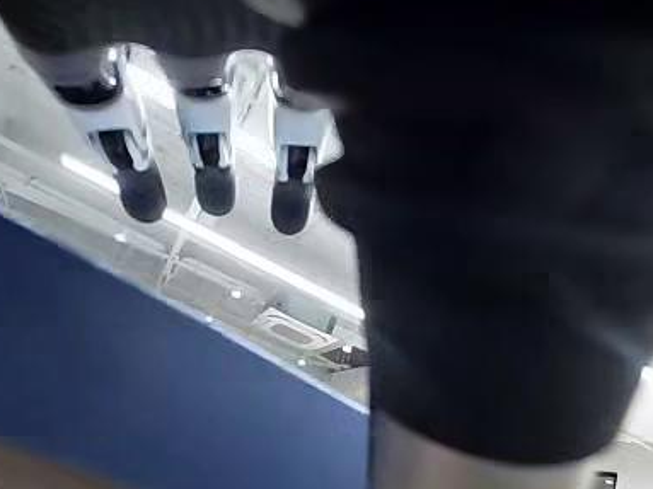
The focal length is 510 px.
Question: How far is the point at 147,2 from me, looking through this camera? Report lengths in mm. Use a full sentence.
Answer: The distance from the camera to the point at 147,2 is 76 millimetres.

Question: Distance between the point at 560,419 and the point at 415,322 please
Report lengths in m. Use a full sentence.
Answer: distance from the point at 560,419 to the point at 415,322 is roughly 0.020 metres

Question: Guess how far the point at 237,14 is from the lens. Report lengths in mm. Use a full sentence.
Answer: Relative to the camera, the point at 237,14 sits at a depth of 71 millimetres.

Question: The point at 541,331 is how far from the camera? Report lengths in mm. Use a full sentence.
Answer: The camera is separated from the point at 541,331 by 57 millimetres.

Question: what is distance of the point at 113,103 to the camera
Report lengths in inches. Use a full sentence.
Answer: From where the picture was taken, the point at 113,103 is about 4.7 inches away.

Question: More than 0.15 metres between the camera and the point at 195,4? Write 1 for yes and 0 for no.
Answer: 0

